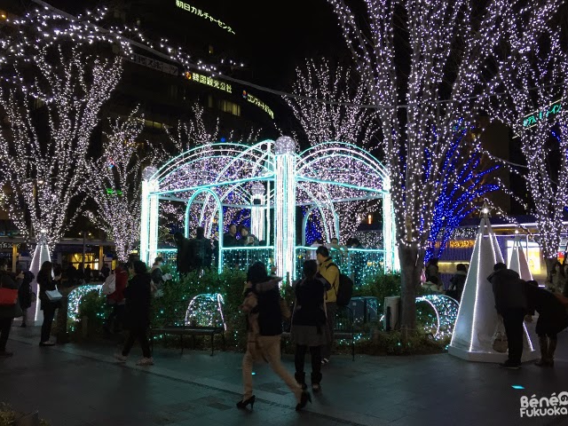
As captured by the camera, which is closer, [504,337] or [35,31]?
[35,31]

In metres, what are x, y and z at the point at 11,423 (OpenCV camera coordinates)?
(-2.13, 1.65, 4.18)

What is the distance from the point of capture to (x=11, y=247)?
107ft

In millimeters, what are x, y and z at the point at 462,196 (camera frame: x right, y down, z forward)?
(8241, -757, 24610)

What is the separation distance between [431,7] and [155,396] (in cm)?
777

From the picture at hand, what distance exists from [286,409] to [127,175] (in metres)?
25.1

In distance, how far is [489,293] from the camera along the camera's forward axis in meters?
8.40

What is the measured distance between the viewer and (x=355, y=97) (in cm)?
2144

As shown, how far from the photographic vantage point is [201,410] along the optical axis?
581 cm

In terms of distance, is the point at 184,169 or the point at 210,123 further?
the point at 210,123

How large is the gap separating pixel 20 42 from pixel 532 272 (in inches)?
797

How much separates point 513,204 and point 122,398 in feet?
102

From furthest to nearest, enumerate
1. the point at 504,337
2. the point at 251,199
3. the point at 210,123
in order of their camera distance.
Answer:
the point at 210,123
the point at 251,199
the point at 504,337

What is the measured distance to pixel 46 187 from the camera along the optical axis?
68.1 ft

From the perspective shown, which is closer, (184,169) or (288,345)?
(288,345)

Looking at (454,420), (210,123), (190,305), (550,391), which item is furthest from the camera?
(210,123)

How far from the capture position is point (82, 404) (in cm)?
600

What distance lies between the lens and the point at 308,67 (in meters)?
22.0

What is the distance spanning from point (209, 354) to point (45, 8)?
18.7 feet

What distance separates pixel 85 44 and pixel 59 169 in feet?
18.1

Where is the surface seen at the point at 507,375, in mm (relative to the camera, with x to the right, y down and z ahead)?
(3037, 2216, 7266)

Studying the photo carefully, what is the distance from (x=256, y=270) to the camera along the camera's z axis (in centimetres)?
591

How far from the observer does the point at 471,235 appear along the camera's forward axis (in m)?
25.0
